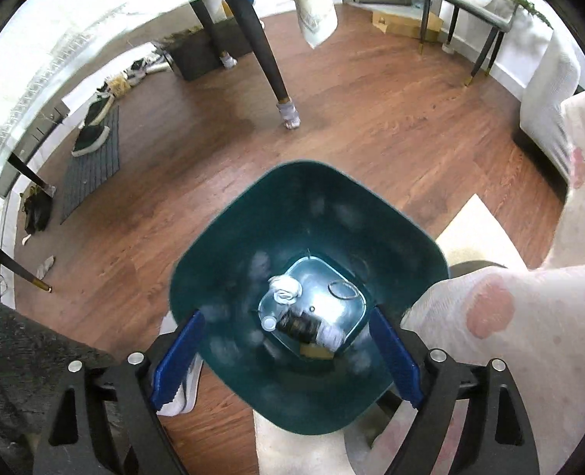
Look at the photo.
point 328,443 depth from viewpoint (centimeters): 34
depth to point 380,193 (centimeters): 54
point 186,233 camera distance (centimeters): 55
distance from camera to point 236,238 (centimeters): 29
